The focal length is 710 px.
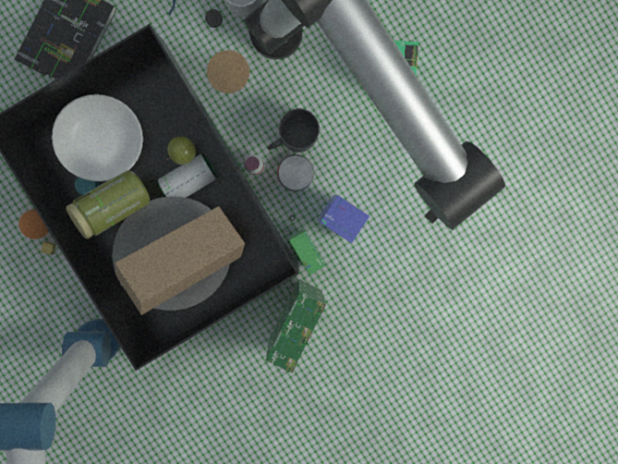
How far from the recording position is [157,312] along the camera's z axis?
1.66 m

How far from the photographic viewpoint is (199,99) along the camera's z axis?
1633mm

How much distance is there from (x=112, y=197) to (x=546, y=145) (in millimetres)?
988

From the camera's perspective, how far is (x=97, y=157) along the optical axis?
1627 mm

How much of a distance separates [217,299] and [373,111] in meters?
0.57

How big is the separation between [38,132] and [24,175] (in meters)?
0.16

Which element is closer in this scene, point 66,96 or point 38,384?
point 38,384

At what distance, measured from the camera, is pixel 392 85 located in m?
0.95

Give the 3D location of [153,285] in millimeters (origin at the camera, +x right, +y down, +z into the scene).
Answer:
(-305, 105, 1408)

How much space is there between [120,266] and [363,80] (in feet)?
2.25

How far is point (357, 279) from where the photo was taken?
1.67 metres

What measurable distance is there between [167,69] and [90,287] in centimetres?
52.3

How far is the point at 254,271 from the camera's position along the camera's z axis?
1.66 meters

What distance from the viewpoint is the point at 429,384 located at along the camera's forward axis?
168.6 cm

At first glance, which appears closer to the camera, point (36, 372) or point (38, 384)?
point (38, 384)

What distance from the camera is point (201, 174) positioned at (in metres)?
1.58

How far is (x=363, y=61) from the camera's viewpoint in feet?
3.08

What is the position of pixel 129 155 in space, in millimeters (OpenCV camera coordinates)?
(-407, -173, 1627)

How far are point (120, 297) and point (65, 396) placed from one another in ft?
1.20

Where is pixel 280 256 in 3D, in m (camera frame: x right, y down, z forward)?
(-0.067, 0.057, 1.662)
